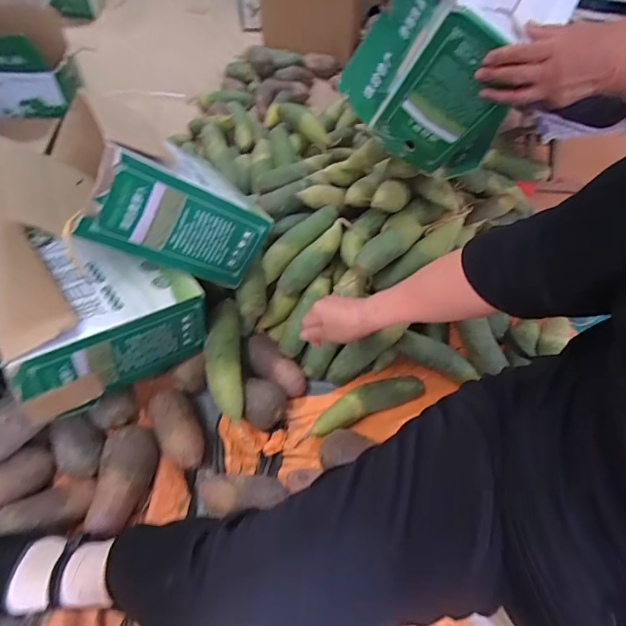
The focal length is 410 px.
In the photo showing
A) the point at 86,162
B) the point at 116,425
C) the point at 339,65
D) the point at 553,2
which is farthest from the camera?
the point at 339,65

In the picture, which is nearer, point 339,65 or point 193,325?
point 193,325

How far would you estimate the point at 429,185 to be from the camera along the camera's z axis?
0.806m

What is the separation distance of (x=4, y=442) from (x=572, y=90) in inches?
35.27

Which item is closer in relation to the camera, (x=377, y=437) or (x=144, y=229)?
(x=144, y=229)

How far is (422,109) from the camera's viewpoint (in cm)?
62.2

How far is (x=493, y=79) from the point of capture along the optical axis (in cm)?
51.8

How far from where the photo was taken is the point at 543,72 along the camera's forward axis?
48.7 cm

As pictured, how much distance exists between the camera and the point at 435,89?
58.8 centimetres

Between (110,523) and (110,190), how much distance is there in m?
0.461

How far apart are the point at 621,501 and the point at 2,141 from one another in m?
0.965

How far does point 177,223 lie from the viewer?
1.944 ft

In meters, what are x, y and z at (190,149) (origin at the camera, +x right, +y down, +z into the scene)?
(-0.342, -0.457, 1.160)

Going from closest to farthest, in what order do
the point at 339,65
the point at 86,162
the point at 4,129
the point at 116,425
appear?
the point at 116,425, the point at 86,162, the point at 4,129, the point at 339,65

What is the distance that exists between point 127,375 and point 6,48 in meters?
0.760

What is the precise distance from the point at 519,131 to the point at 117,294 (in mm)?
1120

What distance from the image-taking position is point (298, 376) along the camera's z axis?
76.6 cm

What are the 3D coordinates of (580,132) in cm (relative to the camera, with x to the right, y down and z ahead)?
(65.2, -44.1, 99.0)

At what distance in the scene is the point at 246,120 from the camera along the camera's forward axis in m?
1.168

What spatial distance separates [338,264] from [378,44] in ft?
1.369

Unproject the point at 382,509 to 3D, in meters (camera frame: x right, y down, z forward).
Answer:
(0.052, 0.148, 0.315)

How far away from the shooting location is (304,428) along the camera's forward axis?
0.741 metres

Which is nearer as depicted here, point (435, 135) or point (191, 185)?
point (191, 185)
